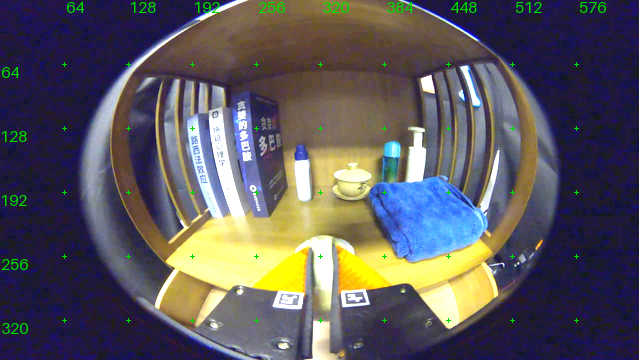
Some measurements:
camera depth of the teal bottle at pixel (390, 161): 12.6 inches
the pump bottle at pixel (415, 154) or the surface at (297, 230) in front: the surface at (297, 230)
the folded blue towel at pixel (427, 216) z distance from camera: 7.2 inches
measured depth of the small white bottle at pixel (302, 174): 12.9 inches
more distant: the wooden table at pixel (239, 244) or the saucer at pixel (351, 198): the saucer
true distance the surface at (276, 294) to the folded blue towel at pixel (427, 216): 8.0 inches
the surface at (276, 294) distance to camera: 2.4 inches
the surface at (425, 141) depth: 13.7 inches
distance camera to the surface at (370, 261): 7.2 inches
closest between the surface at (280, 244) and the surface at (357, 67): the surface at (280, 244)
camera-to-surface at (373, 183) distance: 17.1 inches
